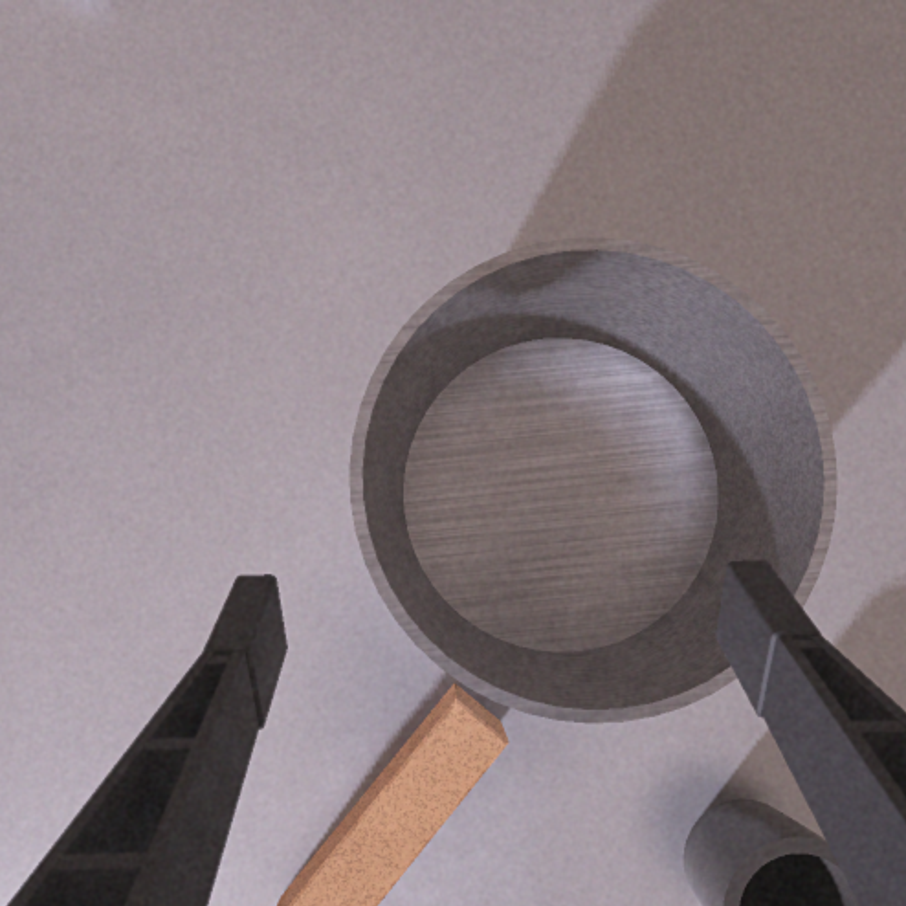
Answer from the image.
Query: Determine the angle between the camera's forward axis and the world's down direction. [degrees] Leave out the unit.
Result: 8
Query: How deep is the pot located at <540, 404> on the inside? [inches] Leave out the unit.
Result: 1.8
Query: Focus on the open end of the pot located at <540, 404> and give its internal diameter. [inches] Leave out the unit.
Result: 4.2
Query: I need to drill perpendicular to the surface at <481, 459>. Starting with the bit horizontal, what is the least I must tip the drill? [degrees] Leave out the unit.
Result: 90
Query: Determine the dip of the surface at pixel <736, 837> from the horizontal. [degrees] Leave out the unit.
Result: 88
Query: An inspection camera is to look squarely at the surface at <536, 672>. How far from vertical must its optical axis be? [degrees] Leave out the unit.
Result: 80
